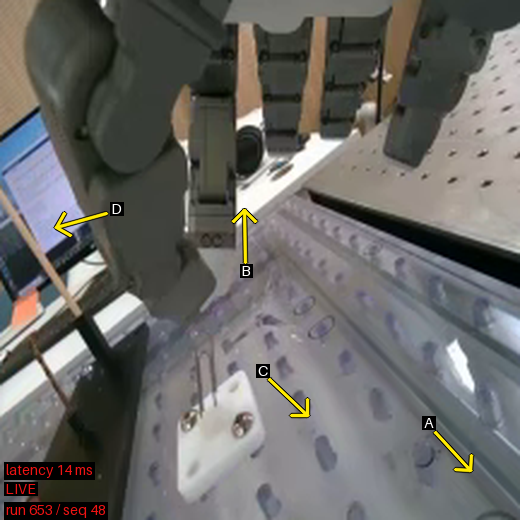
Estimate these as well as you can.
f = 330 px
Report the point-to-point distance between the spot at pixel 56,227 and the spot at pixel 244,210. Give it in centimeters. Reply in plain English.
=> The real-world distance between the spot at pixel 56,227 and the spot at pixel 244,210 is approximately 59.0 cm.
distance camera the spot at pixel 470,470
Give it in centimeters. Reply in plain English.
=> The spot at pixel 470,470 sits 9.3 cm from the camera.
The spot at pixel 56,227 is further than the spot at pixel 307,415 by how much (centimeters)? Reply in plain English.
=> The depth of the spot at pixel 56,227 exceeds that of the spot at pixel 307,415 by 79.9 cm.
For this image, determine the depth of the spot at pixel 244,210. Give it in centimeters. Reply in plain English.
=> The distance from the camera to the spot at pixel 244,210 is 71.9 cm.
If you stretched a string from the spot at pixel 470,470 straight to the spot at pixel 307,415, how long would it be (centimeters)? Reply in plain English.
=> Going straight from the spot at pixel 470,470 to the spot at pixel 307,415 covers 6.1 cm.
